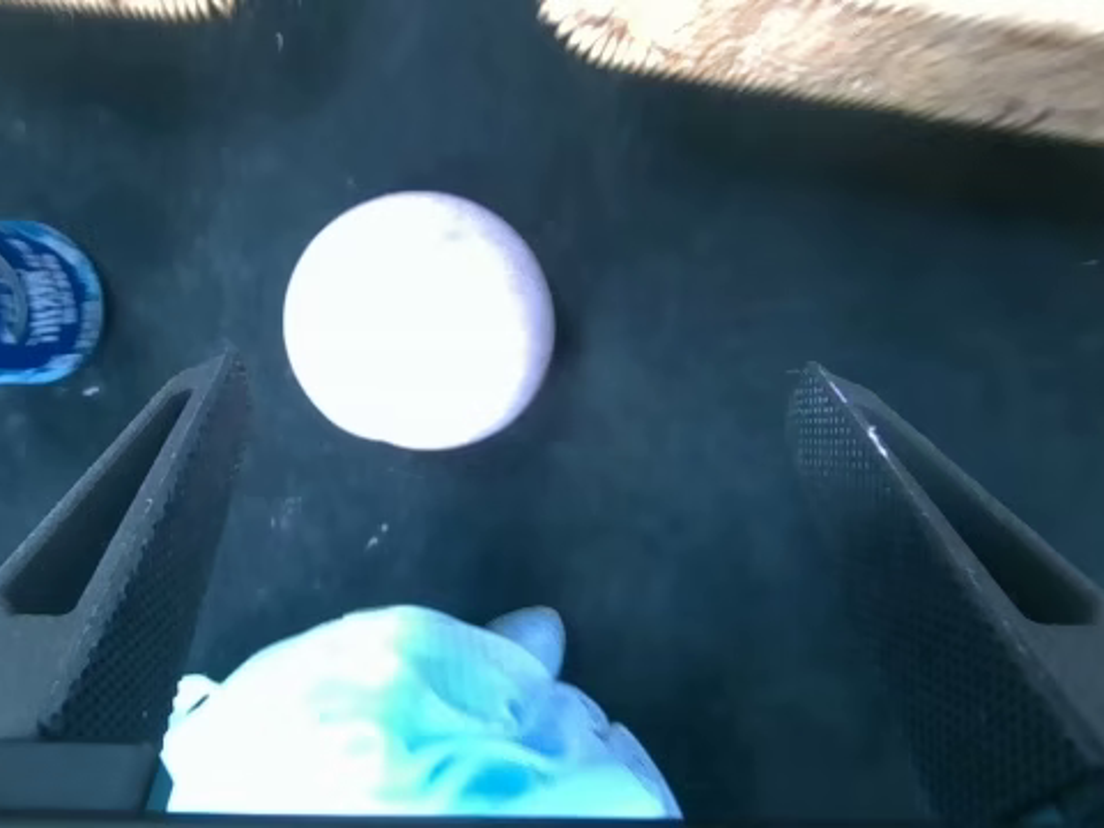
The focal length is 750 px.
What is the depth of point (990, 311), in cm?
20.1
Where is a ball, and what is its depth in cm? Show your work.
Pixel: (417, 309)
Edge pixels: (284, 320), (553, 320)
Size in the image = 553 - 284 = 269 px
Real size ~ 6.6 cm
Distance from the camera = focal length * real size / size in the image = 750 * 6.6 / 269 = 18.4 cm
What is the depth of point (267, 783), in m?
0.158
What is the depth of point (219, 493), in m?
0.114
